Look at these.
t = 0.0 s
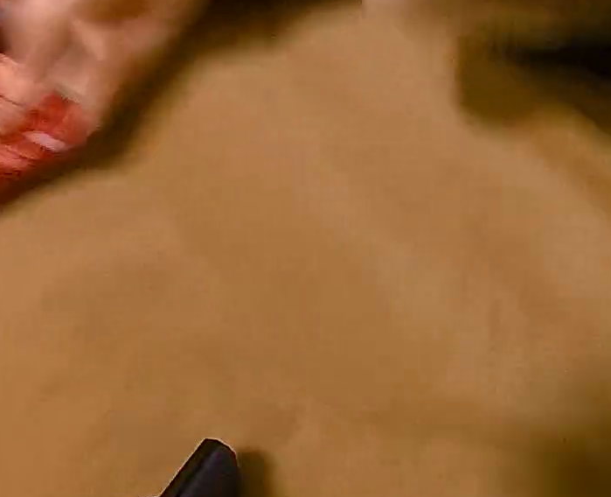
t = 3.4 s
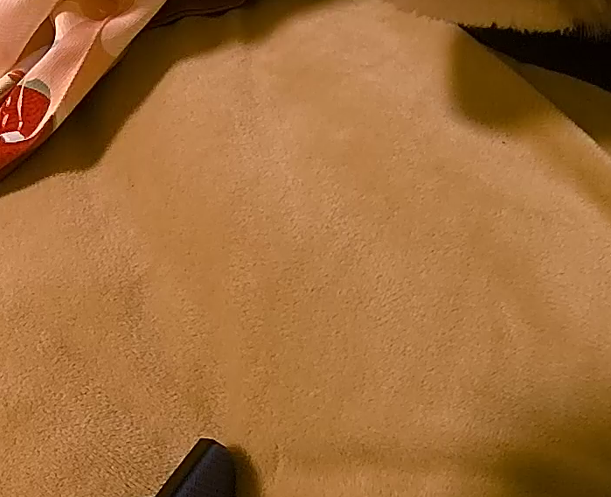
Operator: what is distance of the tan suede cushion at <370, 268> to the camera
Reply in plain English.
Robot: The distance from the camera to the tan suede cushion at <370, 268> comes out to 120 mm.
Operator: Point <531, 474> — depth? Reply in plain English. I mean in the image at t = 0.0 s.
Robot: The image puts point <531, 474> at a depth of 90 mm.
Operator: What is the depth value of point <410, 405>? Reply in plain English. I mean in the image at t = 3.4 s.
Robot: The z-distance from the camera to point <410, 405> is 102 mm.
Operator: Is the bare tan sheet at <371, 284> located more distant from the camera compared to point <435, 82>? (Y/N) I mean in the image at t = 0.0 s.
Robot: N
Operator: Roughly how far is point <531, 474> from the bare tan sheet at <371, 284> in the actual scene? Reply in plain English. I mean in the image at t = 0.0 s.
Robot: Measured in 3D, the distance from point <531, 474> to the bare tan sheet at <371, 284> is 53 mm.
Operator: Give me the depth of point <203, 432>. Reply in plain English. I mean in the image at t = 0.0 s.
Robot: The estimated depth of point <203, 432> from the camera is 111 mm.
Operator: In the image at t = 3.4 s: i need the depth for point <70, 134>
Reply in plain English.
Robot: From the lens, point <70, 134> is about 171 mm away.
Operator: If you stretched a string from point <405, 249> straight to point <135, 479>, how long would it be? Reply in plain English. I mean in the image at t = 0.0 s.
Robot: The distance from point <405, 249> to point <135, 479> is 81 mm.
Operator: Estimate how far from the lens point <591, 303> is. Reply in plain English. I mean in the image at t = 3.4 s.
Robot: The distance between the lens and point <591, 303> is 104 mm.
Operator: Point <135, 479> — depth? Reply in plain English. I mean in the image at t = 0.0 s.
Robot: Point <135, 479> appears at a camera distance of 107 mm.
